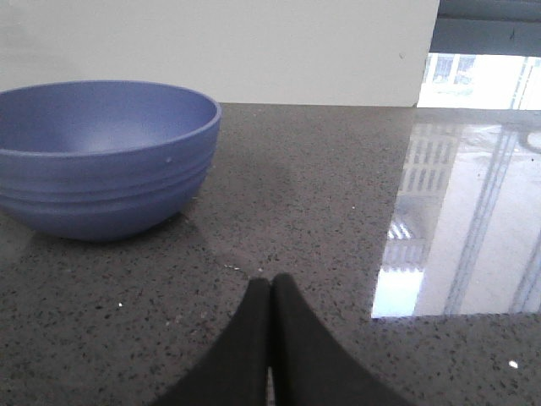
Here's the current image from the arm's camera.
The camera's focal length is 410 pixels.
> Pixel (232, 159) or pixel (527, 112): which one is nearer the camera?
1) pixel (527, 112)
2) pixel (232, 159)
2)
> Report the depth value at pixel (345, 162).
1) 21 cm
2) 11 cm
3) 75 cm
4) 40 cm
4)
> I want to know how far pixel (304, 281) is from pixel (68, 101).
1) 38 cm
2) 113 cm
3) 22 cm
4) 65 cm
3)
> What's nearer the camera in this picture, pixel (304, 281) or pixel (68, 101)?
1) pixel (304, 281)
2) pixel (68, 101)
1)
